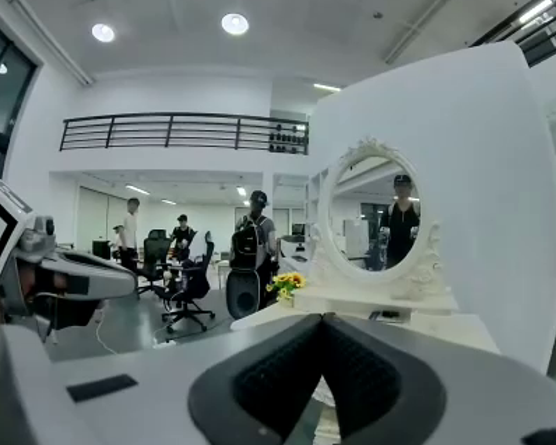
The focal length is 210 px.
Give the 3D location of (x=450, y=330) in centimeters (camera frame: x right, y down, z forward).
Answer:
(60.6, 41.2, 56.6)

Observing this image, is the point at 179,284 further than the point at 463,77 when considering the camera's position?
Yes

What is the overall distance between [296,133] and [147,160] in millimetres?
3211

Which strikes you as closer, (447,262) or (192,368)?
(192,368)

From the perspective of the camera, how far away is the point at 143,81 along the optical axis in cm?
424.4

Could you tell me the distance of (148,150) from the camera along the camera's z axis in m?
4.12

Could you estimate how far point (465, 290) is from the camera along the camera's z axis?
2.217ft

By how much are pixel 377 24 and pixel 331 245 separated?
536.2 centimetres

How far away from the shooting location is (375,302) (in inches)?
31.00

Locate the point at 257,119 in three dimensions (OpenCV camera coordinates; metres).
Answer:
(-0.483, -2.165, 4.259)

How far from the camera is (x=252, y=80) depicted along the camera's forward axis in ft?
14.55

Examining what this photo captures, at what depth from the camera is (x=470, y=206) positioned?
2.277ft

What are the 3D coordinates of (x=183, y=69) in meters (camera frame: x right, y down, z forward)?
(-2.360, -3.515, 4.245)

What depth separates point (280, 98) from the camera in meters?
4.73

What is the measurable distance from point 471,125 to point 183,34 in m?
5.63

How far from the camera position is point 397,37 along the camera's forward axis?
11.372 feet

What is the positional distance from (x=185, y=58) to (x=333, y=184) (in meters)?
5.30

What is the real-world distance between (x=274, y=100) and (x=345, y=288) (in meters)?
4.98

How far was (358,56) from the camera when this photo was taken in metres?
4.15

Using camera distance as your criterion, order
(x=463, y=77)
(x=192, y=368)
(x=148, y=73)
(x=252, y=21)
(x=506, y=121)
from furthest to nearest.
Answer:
(x=148, y=73) → (x=252, y=21) → (x=463, y=77) → (x=506, y=121) → (x=192, y=368)

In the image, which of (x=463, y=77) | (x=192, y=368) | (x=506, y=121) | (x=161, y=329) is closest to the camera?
(x=192, y=368)

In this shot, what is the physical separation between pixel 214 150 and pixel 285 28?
10.072 ft

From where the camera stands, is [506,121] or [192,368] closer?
[192,368]
